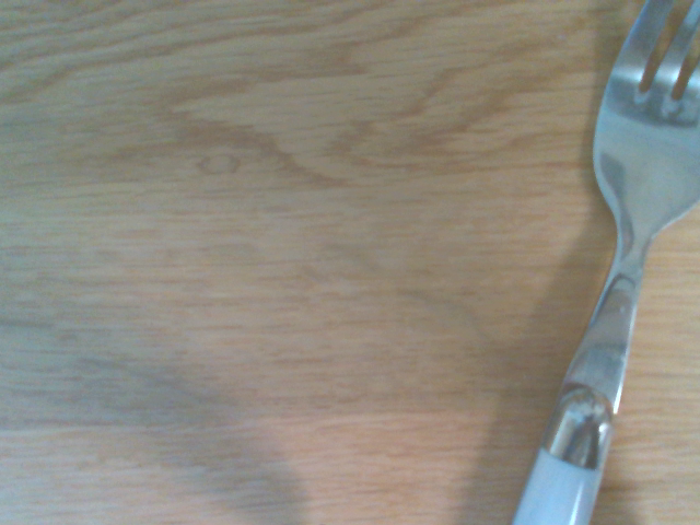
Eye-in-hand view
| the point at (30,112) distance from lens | 14.8 cm |
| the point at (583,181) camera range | 14.1 cm |
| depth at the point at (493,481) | 14.9 cm |
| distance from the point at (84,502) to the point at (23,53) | 10.4 cm |
